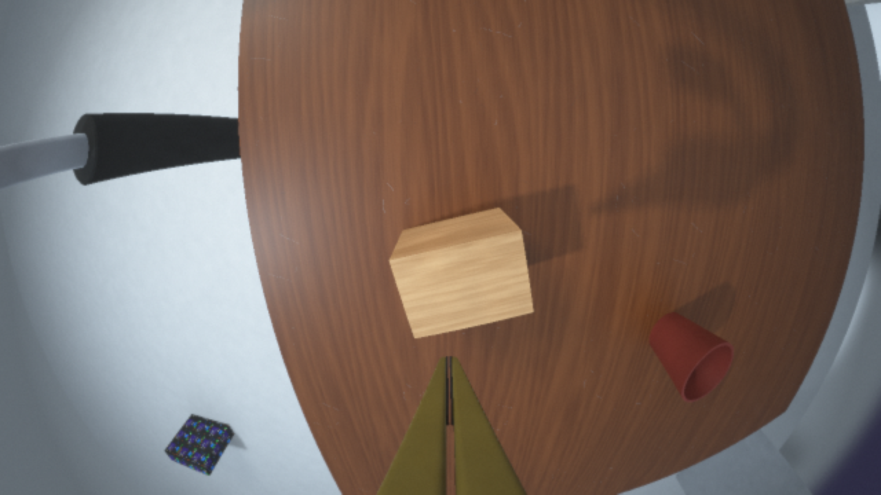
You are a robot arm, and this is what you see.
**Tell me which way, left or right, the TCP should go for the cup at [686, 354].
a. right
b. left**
a.

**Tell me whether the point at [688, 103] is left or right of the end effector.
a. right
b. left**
a.

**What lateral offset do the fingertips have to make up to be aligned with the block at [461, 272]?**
right: 0.008 m

